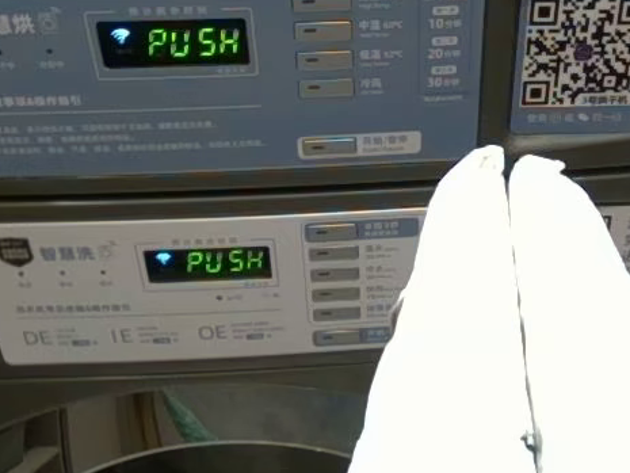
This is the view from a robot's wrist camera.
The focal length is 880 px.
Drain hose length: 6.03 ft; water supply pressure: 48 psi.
Does the washer display near (207, 262) appear closer to the camera than pixel (426, 75) in this picture? Yes or no? -> No.
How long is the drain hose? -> The drain hose is 6.03 ft long.
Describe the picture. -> Two stacked laundry machine control panels with lit green displays are seen behind a pair of bright white gripper fingers.
is the camera less than 30 centimetres away from pixel (321, 38)
Yes or no? -> No.
Going by depth from the camera, is pixel (348, 297) the nearer one relative to the dryer display near (172, 41)? Yes or no? -> No.
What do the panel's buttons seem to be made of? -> Metal or shiny plastic
So how far away from us is pixel (34, 38) in this picture? -> 43.9 centimetres.
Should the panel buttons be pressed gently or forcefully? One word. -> Gently
